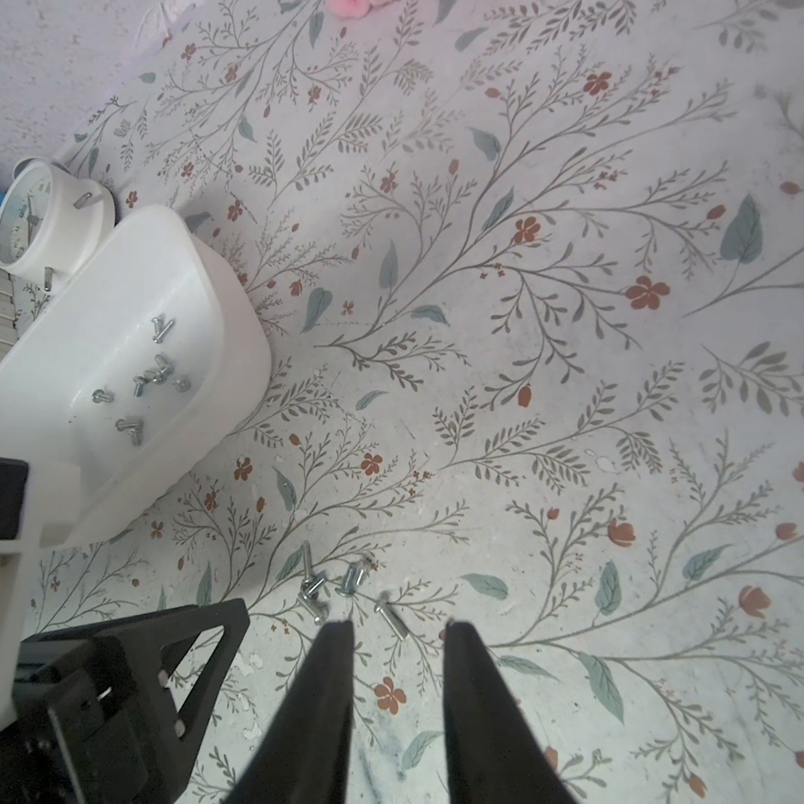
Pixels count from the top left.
(1) Is the box located at 218,327 within a radius of 17 inches around the gripper fingertips? Reply YES or NO.
Solution: YES
